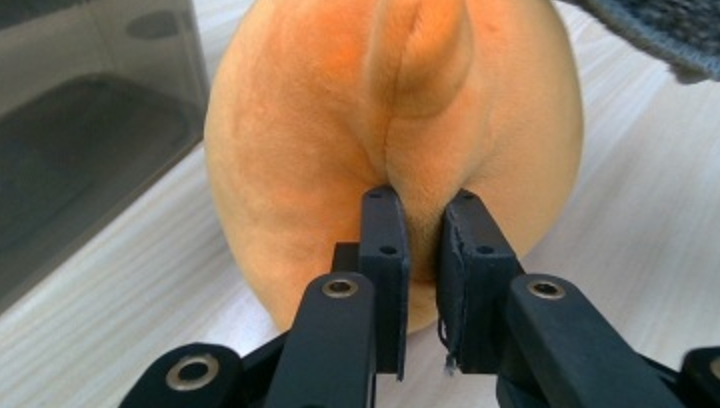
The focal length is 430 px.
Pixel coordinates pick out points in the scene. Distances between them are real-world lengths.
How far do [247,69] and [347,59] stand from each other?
0.024 m

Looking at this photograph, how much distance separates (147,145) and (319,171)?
0.498 feet

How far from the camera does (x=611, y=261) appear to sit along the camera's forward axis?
0.636 ft

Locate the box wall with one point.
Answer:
(67, 131)

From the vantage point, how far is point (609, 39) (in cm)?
32.6

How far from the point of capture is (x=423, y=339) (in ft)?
0.565

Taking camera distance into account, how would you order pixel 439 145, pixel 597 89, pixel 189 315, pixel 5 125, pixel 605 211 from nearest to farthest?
pixel 439 145
pixel 5 125
pixel 189 315
pixel 605 211
pixel 597 89

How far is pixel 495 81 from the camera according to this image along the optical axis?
0.308 feet

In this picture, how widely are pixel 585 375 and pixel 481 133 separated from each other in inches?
2.22

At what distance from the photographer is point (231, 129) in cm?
10.2

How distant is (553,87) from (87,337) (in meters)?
0.189

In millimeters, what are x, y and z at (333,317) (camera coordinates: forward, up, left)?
(63, -16, 4)

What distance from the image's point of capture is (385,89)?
0.086 metres

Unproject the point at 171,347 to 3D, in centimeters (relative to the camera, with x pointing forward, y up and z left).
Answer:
(17.2, -5.6, 7.4)

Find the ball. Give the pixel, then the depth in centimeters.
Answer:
[397, 131], 9.0 centimeters

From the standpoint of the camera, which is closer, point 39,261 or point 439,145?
point 439,145

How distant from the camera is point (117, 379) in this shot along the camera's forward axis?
165 millimetres

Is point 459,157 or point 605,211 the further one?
point 605,211

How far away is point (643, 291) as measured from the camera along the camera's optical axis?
0.184 meters
